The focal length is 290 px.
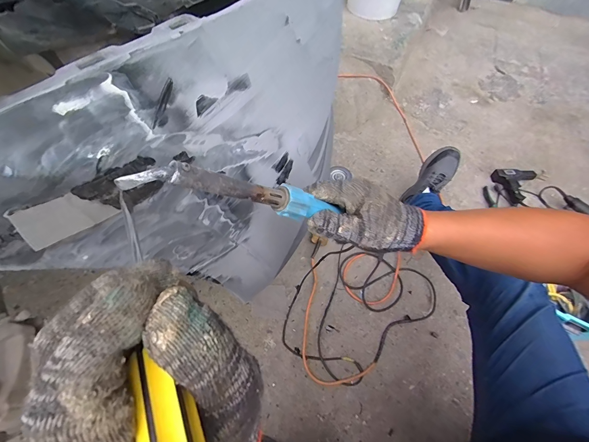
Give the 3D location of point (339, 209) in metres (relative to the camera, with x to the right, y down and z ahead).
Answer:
(0.048, -0.012, 0.306)

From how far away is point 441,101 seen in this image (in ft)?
4.725

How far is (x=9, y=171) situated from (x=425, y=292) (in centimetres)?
93.8

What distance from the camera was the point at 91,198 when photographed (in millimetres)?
166

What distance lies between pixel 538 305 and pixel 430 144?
0.903 metres

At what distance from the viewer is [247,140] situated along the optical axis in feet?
0.824

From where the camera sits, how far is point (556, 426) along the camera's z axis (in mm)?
414

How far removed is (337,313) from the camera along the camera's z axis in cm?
82.7

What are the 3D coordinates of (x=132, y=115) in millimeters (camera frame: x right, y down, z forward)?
(-94, -62, 167)

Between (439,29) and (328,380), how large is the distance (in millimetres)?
2133

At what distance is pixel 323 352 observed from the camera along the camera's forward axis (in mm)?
768

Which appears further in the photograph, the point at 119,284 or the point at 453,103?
the point at 453,103

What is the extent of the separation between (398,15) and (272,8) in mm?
1711

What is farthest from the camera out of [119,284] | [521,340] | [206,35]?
[521,340]

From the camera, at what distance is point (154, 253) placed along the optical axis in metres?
0.229

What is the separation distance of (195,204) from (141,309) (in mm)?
138

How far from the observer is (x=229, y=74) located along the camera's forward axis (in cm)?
20.8

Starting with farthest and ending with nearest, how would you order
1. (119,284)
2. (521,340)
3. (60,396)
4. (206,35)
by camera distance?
1. (521,340)
2. (206,35)
3. (119,284)
4. (60,396)

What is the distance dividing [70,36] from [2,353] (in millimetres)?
418

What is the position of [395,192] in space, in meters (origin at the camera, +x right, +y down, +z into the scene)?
(0.389, -0.110, 1.097)

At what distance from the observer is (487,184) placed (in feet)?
3.667

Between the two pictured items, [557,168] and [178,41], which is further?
[557,168]
